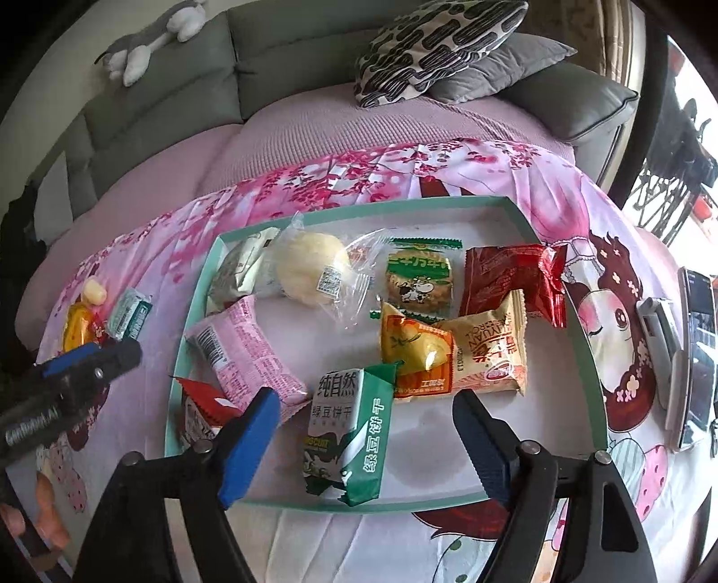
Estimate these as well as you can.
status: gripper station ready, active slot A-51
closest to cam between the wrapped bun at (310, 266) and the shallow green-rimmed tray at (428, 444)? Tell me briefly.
Looks like the shallow green-rimmed tray.

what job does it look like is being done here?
it looks like wrapped snacks are being picked up and moved into or out of a tray with grippers.

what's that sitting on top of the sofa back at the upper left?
a grey and white plush toy

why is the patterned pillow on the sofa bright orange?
it isn't, it's black and whitish

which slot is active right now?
the active slot is A-51.

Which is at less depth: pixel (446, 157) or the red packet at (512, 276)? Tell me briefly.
It looks like the red packet at (512, 276) is nearer.

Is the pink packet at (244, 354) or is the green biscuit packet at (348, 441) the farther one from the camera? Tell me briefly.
The pink packet.

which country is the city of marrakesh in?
marrakesh is in morocco.

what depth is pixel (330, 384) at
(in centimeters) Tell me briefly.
Approximately 15.3 centimeters.

